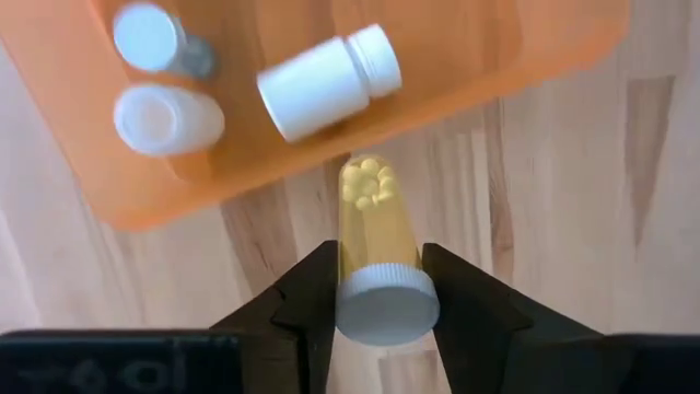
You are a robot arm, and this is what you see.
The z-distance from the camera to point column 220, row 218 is 0.229 m.
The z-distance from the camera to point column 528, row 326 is 0.061 m.
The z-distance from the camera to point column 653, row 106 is 0.233 m.
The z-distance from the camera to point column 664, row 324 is 0.265 m.
